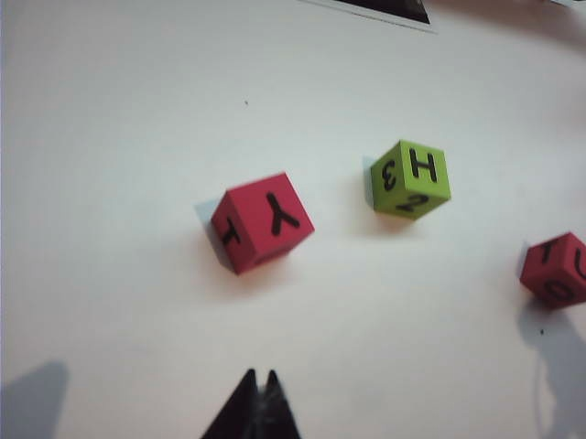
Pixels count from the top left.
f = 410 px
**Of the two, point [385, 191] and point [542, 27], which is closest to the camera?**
point [385, 191]

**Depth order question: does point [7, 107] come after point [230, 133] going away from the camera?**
no

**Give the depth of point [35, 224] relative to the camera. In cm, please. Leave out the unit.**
27.5

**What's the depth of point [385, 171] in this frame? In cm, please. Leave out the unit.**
39.2

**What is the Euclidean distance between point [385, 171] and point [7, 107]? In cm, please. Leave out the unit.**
30.6

